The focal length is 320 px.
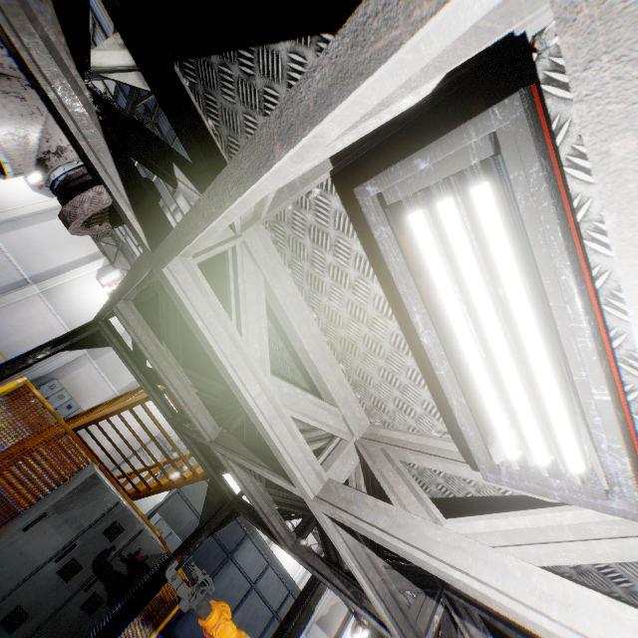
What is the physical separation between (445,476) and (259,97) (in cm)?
290

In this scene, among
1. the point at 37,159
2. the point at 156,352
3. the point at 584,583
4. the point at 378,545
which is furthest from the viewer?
the point at 156,352

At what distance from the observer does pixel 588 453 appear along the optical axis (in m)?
1.28

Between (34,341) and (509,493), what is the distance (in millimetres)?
23164

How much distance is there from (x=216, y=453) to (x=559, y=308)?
3.95 meters

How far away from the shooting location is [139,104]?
976 cm

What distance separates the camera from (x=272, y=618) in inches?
575

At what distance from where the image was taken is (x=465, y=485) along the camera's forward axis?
242 cm

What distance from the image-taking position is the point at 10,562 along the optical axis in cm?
463

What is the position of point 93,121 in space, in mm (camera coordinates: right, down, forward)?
(-1251, -1096, 1768)

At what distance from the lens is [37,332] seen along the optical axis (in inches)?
703

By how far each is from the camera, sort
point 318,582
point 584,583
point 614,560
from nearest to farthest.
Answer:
point 614,560 < point 584,583 < point 318,582

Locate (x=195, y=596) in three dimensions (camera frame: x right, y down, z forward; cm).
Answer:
(-99, 223, 256)

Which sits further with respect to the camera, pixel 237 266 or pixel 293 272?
pixel 293 272

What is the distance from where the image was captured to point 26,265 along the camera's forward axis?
17875 millimetres

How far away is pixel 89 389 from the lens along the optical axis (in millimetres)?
19047

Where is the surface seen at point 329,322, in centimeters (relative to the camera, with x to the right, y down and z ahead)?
(8, 3, 245)

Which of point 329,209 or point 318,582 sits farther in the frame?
point 318,582

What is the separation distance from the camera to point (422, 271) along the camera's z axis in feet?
4.30

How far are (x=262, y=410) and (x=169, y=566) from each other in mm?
1525

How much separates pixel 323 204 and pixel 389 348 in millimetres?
1023

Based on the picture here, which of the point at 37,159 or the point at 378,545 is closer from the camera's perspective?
the point at 37,159

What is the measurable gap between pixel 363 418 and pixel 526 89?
244cm
